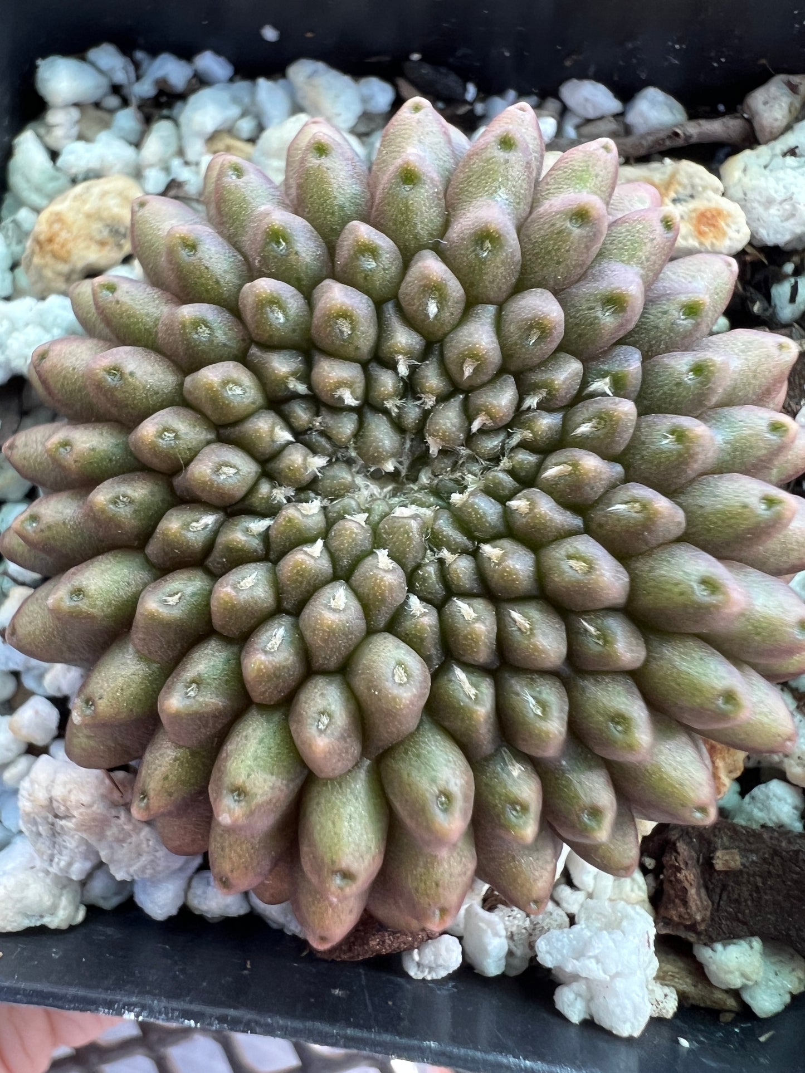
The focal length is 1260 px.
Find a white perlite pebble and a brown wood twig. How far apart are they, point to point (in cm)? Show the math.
White perlite pebble: pixel (88, 822), depth ≈ 9.3 cm
Brown wood twig: pixel (679, 136), depth ≈ 10.7 cm
Offset across the image ≈ 7.2 cm
Depth offset = 10.7 − 9.3 = 1.4 cm
Distance = √(offset across the image² + depth offset²) = √(7.2² + 1.4²) = 7.3 cm
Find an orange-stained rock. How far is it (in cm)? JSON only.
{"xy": [81, 234], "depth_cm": 10.1}
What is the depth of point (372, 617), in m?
0.07
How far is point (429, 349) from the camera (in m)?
0.08
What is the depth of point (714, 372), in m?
0.08
